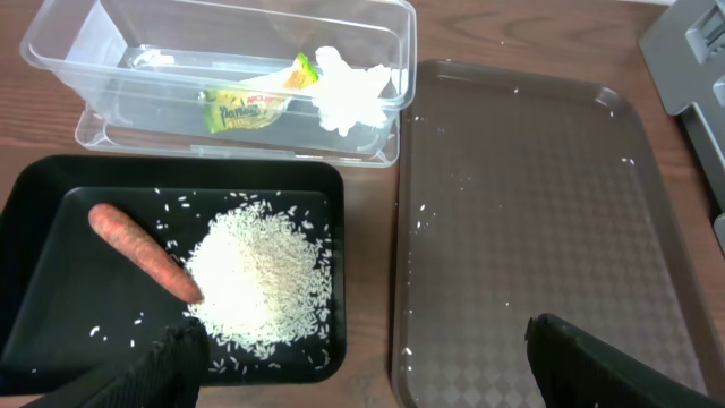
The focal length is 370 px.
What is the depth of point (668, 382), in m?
0.06
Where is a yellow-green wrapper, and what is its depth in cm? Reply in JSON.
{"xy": [245, 108], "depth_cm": 33.1}
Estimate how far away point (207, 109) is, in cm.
33.6
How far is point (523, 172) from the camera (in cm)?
41.1
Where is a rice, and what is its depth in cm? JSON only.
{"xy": [255, 272], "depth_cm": 32.5}
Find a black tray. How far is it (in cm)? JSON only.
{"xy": [47, 282], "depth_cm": 30.5}
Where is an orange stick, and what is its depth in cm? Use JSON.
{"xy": [143, 249], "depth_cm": 30.3}
